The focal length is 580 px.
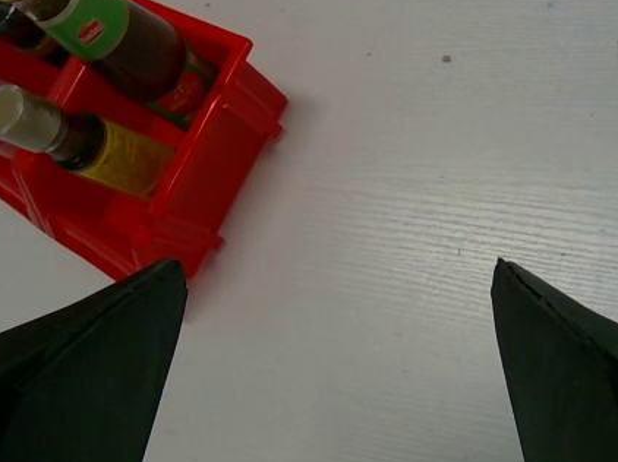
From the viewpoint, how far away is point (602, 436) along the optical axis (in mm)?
81

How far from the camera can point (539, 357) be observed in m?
0.108

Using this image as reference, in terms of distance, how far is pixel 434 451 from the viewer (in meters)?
0.326

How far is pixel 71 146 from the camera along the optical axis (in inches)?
12.90

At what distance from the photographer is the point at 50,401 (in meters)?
0.089

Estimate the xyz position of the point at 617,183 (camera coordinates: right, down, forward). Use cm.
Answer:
(17.6, -2.7, 31.2)

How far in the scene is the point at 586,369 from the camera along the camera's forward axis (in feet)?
0.283

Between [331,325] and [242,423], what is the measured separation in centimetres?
8.7

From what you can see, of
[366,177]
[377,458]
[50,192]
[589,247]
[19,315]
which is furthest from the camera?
[19,315]

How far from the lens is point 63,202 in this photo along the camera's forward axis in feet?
1.393

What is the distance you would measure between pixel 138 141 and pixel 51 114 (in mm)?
60

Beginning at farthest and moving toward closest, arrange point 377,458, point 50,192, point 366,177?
point 50,192
point 366,177
point 377,458

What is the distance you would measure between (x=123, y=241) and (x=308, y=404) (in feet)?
0.577

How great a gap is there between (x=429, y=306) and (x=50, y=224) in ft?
0.895

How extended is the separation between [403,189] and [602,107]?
0.426ft

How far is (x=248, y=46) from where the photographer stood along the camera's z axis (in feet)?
1.125

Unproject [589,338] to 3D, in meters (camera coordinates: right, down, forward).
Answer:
(0.045, 0.017, 0.089)

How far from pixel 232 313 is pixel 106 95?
0.579 feet

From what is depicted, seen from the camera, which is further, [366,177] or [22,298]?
[22,298]

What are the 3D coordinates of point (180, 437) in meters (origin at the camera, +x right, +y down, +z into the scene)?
(-0.085, 0.138, 0.395)

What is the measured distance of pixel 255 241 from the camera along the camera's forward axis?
403 millimetres

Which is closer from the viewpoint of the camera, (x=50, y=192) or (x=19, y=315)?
(x=50, y=192)

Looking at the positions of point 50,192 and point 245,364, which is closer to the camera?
point 245,364
